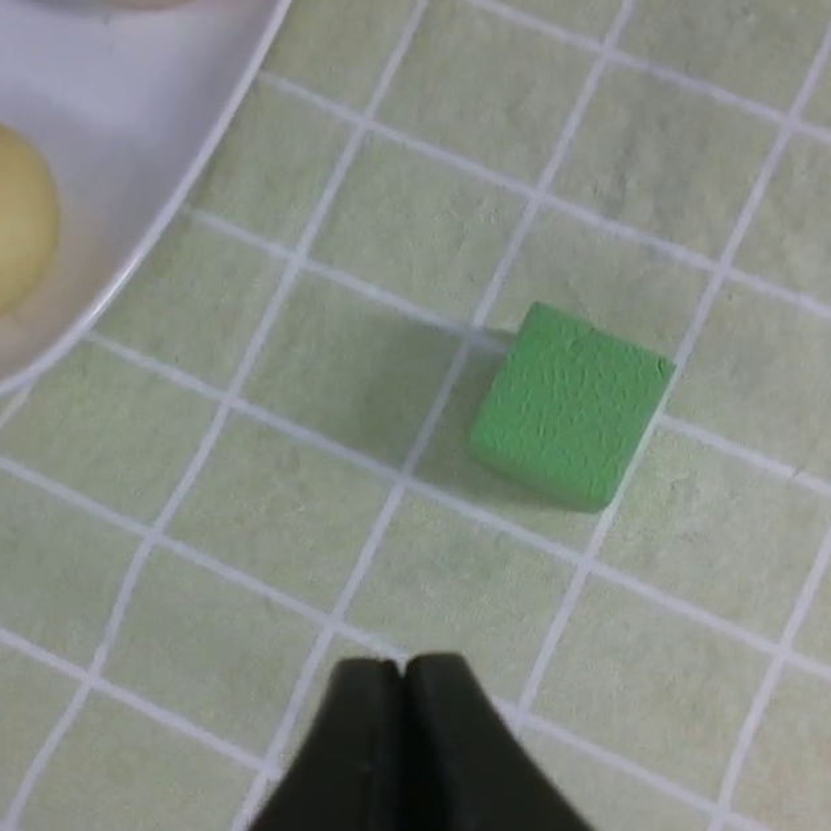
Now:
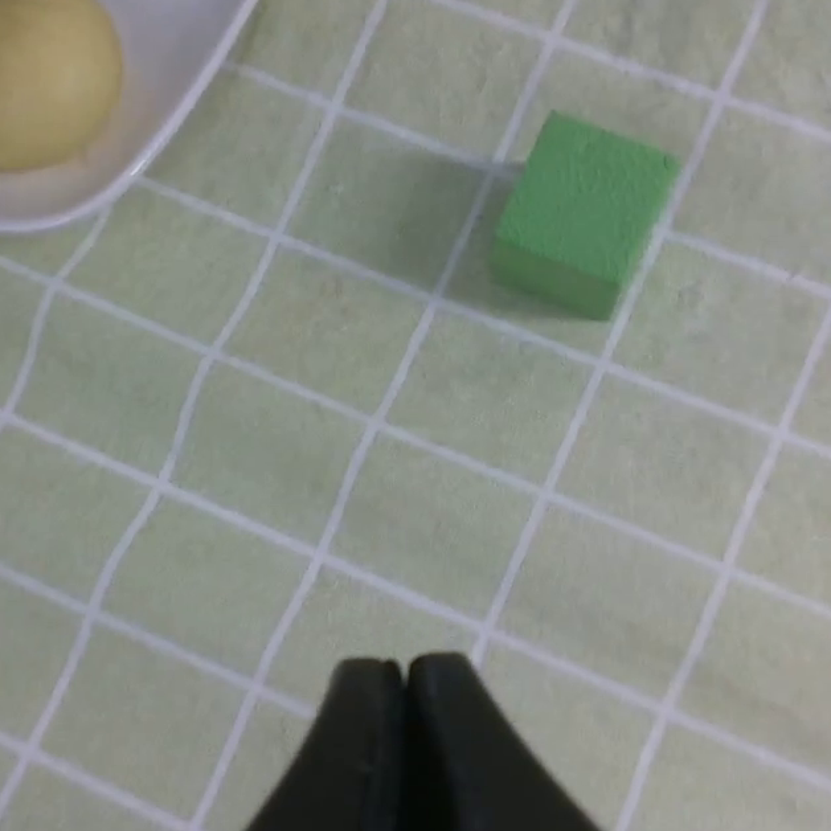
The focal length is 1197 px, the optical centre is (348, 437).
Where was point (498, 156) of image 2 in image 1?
[476, 321]
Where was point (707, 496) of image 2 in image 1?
[698, 721]
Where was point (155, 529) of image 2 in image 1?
[82, 734]
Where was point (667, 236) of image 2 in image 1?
[660, 421]
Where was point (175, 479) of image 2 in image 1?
[107, 673]
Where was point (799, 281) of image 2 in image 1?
[805, 480]
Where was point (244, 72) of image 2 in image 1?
[198, 217]
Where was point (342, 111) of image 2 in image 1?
[305, 265]
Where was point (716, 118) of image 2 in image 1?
[716, 292]
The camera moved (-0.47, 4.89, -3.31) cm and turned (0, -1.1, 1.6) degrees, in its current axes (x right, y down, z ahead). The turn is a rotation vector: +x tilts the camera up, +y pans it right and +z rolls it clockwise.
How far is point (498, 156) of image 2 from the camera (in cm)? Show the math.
Match in image 1: (476, 321)
Lens distortion: small
With the camera's turn undone = (476, 321) rotated by (0, 1.1, -1.6) degrees = (496, 317)
Disparity in y = 317 − 156 = 161 px
Pixels from centre = 317 − 437 = -120 px
Depth = (focal length × move down − pixels from centre × move ahead) ÷ disparity = (1197 × 4.89 − (-120) × (-3.31)) ÷ 161 = (5853.33 − 397.2) ÷ 161 = 5456.13 ÷ 161 = 33.9 cm
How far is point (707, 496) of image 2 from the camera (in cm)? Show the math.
Match in image 1: (698, 721)
Lens distortion: small
With the camera's turn undone = (698, 721) rotated by (0, 1.1, -1.6) degrees = (731, 712)
Disparity in y = 712 − 496 = 216 px
Pixels from centre = 712 − 437 = 275 px
Depth = (focal length × move down − pixels from centre × move ahead) ÷ disparity = (1197 × 4.89 − 275 × (-3.31)) ÷ 216 = (5853.33 − (-910.25)) ÷ 216 = 6763.58 ÷ 216 = 31.3 cm
